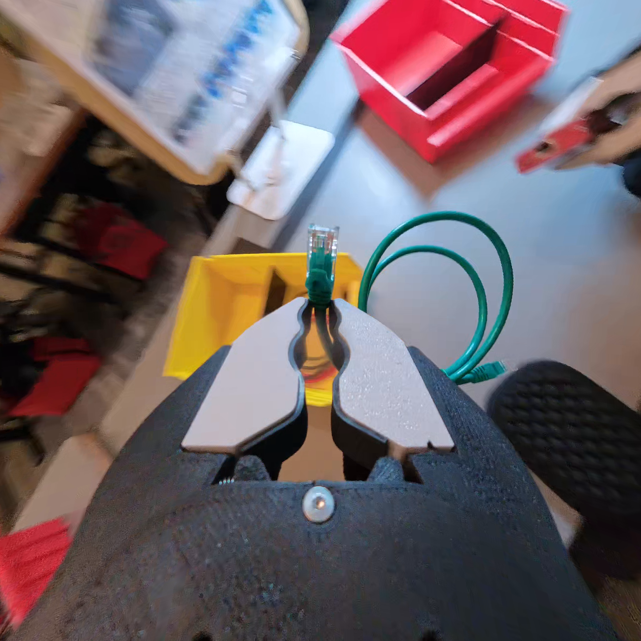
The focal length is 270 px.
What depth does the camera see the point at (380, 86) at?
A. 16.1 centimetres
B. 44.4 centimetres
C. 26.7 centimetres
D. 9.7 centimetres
B
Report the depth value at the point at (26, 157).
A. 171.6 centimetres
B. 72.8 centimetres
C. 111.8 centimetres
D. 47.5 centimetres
C
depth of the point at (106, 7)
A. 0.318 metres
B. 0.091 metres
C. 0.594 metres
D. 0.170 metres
A
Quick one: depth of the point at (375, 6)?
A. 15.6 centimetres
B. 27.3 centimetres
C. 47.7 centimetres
C
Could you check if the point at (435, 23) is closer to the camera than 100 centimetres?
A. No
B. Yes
B
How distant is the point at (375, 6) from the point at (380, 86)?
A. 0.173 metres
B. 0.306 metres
A
